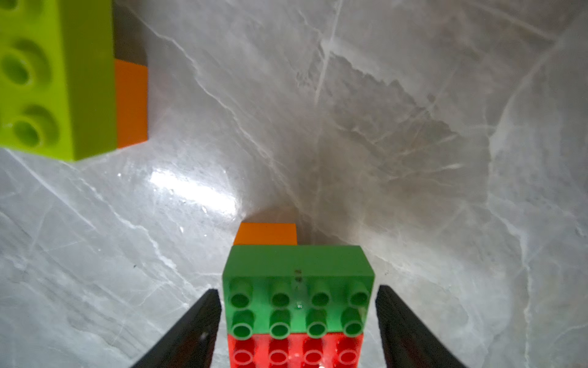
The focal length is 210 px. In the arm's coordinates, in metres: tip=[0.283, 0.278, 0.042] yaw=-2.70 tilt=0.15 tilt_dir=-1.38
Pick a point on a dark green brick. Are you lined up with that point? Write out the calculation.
Dark green brick: pixel (297, 271)
Where the gripper would land: (294, 301)
Gap right in the picture ≈ 0.001 m
Gap up in the picture ≈ 0.019 m
Picture right, in the arm's axes = (cos(yaw), sin(yaw)) = (cos(-2.70), sin(-2.70)) = (-0.904, -0.427)
Picture up, in the arm's axes = (-sin(yaw), cos(yaw)) = (0.427, -0.904)
Move = gap right × picture right + gap up × picture up = 0.001 × (-0.904, -0.427) + 0.019 × (0.427, -0.904) = (0.007, -0.018) m
New position = tip + move = (0.283, 0.278) + (0.007, -0.018) = (0.290, 0.260) m
Distance to move = √(0.007² + (-0.018)²) = 0.019 m
Lined up (within 0.02 m)? 0.019 < 0.02, so yes
